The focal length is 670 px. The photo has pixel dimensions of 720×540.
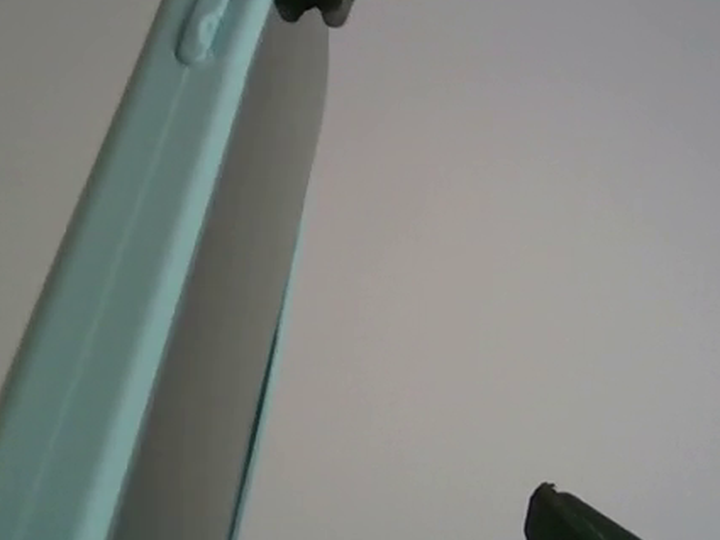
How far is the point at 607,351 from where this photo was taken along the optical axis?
566mm

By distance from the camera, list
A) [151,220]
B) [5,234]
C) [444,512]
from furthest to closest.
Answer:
[444,512]
[5,234]
[151,220]

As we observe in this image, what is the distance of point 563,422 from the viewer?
0.556 metres

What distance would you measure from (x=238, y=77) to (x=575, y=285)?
20.71 inches

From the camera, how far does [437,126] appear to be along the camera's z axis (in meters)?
0.538

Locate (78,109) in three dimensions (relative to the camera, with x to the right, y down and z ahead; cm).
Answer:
(-21.1, -12.1, 48.6)

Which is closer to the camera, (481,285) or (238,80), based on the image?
(238,80)

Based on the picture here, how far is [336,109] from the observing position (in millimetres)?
519

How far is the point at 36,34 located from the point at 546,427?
50.2 centimetres

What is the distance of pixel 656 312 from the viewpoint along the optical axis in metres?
0.577

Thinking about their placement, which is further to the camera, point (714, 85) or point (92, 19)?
point (714, 85)

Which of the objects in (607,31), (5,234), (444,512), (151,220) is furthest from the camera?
(607,31)

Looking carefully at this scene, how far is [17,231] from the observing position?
47.3cm

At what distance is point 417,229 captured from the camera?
53.3 centimetres

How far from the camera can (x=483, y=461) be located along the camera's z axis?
0.540m

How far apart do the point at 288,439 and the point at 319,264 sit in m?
0.139

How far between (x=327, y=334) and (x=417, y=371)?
0.079m

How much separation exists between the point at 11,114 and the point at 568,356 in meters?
0.475

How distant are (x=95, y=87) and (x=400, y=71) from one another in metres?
0.235

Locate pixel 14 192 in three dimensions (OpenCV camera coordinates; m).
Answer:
(-0.256, -0.058, 0.473)

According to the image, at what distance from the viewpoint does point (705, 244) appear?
58.9 cm

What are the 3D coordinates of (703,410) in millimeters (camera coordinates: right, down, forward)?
(295, 122, 587)

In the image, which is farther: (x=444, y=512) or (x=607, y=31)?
(x=607, y=31)
